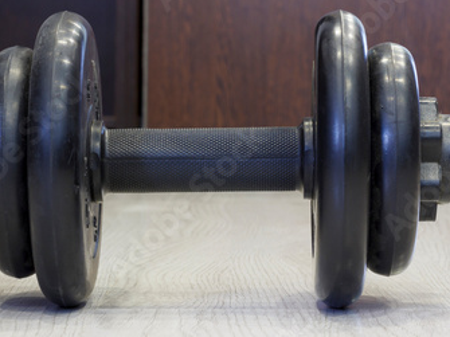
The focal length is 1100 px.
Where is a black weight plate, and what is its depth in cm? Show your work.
Position in the image: (341, 159)
Endpoints: (339, 306), (341, 11)
Size in the image = √((341 - 339)² + (306 - 11)²) = 295 px
Actual size ≈ 16.4 cm
Distance from the camera = focal length × actual size / size in the image = 1100 × 16.4 / 295 = 61.2 cm
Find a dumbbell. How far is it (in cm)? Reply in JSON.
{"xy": [83, 161], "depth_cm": 63.5}
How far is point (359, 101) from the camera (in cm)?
61.1
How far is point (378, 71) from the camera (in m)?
0.641
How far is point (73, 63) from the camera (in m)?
0.633
